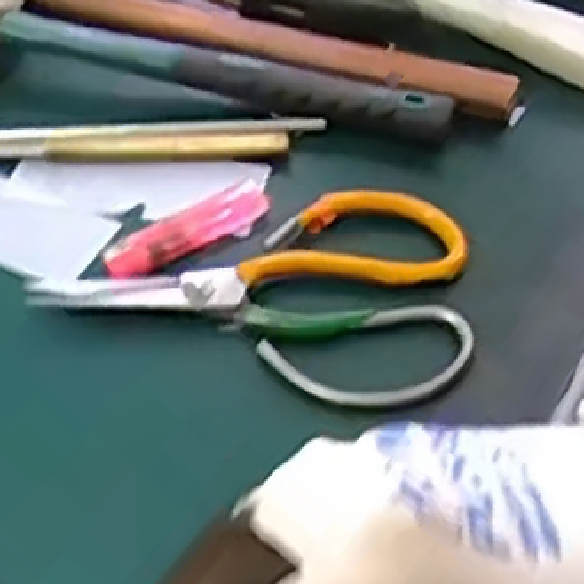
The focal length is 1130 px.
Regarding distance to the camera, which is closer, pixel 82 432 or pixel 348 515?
pixel 348 515

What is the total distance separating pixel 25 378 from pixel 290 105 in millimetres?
187

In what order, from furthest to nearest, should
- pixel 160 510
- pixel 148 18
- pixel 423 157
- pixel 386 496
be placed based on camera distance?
pixel 148 18, pixel 423 157, pixel 160 510, pixel 386 496

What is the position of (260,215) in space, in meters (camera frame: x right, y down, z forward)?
(-0.015, -0.036, 0.528)

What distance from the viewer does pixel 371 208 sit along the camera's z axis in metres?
0.525

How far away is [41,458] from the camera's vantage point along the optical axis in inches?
18.20

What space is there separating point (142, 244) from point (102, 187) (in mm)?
52

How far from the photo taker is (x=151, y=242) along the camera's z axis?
51.2cm

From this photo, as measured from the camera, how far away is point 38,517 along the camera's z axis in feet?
1.471

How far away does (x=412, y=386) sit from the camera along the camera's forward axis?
18.49 inches

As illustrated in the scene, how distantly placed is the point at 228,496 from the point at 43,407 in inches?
3.30

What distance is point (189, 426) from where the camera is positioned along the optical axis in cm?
46.8

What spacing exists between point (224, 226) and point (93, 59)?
12.8 cm

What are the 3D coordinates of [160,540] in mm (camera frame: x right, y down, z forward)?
(-49, 95, 447)

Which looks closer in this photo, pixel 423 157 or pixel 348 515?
pixel 348 515

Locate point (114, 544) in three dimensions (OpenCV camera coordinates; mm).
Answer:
(-66, 95, 445)

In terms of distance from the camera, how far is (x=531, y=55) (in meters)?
0.586

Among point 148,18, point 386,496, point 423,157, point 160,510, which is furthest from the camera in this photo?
point 148,18

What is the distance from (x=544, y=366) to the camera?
488 millimetres

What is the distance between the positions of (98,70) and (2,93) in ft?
0.169

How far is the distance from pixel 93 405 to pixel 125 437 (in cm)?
1.9

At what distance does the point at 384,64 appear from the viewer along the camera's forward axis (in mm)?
575

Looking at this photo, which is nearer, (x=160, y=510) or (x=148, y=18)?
(x=160, y=510)
